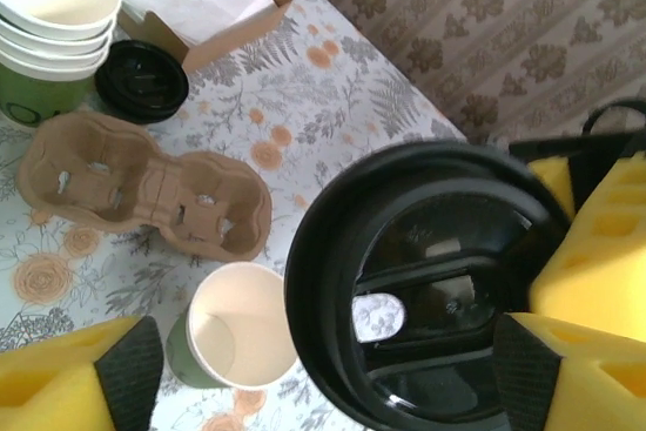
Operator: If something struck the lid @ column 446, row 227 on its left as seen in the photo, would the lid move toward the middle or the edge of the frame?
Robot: the edge
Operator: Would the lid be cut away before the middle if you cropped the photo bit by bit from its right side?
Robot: yes
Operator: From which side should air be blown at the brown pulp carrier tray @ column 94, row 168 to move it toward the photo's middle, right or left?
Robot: left
